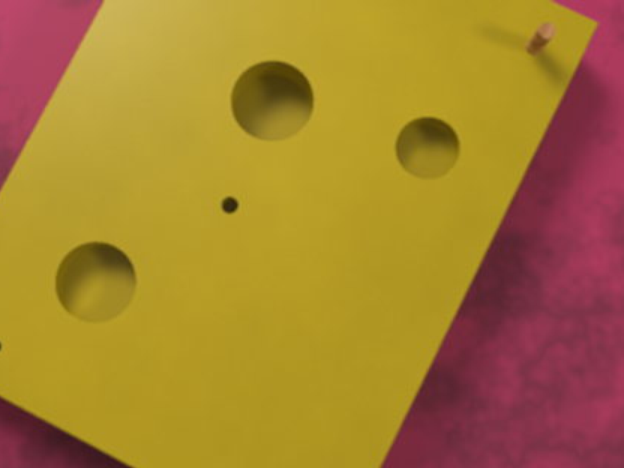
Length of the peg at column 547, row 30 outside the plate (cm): 1.5cm
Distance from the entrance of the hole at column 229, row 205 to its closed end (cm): 0.7cm
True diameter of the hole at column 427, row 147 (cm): 2.0cm
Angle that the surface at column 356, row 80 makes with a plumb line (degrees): 90°
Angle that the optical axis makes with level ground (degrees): 80°
